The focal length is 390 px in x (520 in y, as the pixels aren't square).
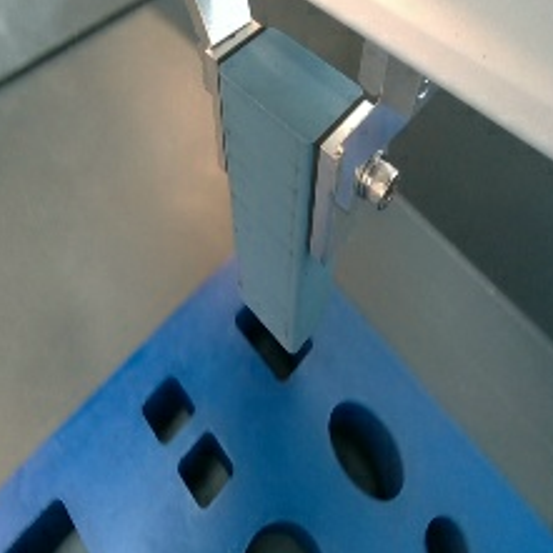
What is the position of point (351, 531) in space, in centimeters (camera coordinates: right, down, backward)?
(3.7, 9.5, -19.5)

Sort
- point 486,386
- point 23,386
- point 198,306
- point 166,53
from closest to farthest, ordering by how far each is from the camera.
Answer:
point 198,306 < point 23,386 < point 486,386 < point 166,53

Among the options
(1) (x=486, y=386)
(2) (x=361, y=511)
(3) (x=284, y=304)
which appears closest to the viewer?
(3) (x=284, y=304)

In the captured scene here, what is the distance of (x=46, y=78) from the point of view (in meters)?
0.38

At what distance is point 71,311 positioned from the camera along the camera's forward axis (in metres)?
0.28

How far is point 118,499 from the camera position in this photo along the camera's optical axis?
0.19m

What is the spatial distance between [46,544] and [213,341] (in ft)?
0.40

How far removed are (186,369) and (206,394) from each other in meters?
0.02

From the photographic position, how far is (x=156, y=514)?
7.52 inches

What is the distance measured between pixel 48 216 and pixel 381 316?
10.91 inches

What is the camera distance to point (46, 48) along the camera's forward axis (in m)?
0.39

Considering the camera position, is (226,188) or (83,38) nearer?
(226,188)

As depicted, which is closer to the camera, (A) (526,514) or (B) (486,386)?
(A) (526,514)

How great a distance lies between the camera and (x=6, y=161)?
337 mm

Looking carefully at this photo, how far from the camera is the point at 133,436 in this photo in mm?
205

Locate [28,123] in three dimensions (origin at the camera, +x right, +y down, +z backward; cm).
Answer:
(-23.4, -10.8, -35.6)

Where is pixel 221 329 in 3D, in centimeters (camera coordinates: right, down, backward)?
(-3.3, 2.4, -23.3)

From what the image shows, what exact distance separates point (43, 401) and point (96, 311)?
0.189ft

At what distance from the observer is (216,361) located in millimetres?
225

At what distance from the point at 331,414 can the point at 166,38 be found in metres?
0.35

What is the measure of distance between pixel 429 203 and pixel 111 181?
0.27 m

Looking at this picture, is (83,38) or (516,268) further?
(83,38)

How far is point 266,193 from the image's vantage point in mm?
135
